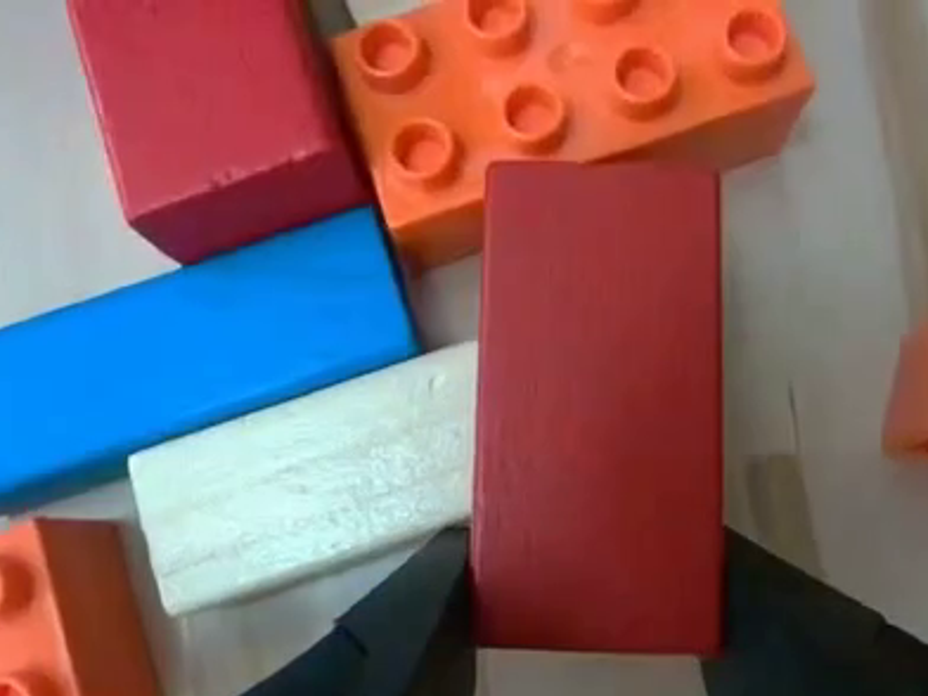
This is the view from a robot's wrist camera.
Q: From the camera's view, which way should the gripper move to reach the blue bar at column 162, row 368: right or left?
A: left
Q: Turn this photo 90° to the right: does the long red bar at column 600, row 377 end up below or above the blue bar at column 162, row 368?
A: below
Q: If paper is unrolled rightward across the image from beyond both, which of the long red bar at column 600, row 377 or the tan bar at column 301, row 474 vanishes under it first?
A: the tan bar
